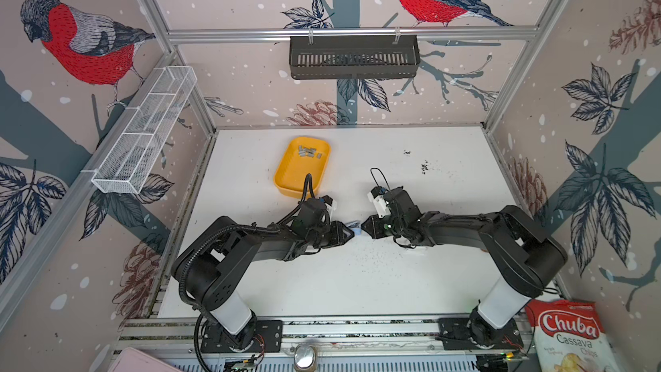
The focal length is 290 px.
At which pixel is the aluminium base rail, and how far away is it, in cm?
(430, 346), 73.2 cm
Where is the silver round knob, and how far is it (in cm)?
(304, 352), 63.3 cm
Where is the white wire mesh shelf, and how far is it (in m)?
(143, 127), 0.801 m
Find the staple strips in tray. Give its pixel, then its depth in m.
(303, 151), 1.147 m
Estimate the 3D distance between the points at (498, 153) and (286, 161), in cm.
86.1
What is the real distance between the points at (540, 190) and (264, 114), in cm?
105.4
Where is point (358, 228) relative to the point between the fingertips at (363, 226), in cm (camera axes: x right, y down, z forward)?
-1.6, 0.4, -0.8
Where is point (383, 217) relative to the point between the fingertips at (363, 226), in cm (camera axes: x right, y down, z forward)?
4.9, -4.9, -8.0
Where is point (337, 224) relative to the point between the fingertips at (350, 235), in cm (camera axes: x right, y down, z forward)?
-4.0, -5.5, -8.6
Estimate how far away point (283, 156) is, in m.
1.076
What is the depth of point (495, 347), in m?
0.723
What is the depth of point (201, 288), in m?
0.450
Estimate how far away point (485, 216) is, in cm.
55.2
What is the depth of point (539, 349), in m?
0.713
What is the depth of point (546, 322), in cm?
73.2
